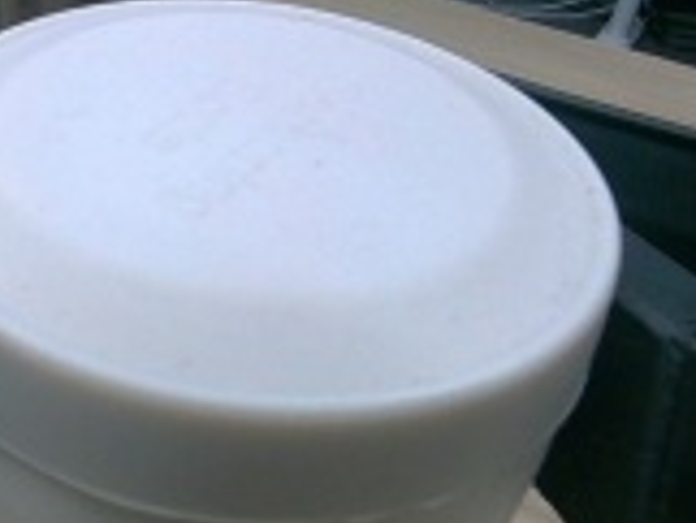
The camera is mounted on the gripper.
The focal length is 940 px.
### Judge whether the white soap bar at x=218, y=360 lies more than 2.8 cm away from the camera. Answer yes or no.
Not in the image

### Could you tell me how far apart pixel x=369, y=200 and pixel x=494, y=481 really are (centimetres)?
About 2.0 cm

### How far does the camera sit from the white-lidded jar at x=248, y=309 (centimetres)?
About 5.8 cm

